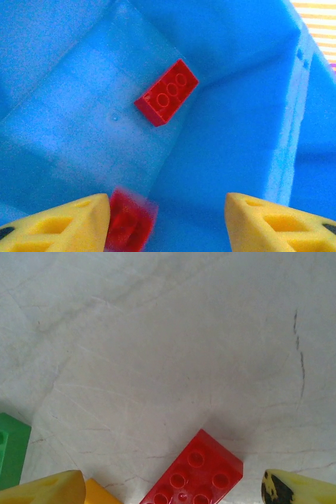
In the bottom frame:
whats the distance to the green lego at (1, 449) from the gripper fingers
around 5.6 in

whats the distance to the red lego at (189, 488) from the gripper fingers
around 1.5 in

